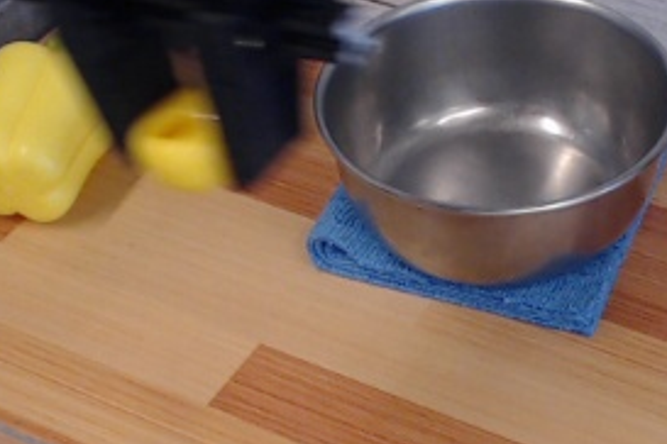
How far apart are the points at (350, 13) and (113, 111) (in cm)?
7.6
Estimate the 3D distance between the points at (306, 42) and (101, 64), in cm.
6.2
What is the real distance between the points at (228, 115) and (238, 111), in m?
0.004
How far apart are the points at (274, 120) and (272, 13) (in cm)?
3.9
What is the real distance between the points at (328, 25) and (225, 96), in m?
0.034
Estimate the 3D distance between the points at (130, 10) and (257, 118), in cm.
4.3
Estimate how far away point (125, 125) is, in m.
0.382
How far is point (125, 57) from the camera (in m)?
0.375
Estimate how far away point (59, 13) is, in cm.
35.8
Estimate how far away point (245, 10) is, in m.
0.332
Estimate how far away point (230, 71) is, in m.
0.341
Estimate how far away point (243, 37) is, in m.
0.334
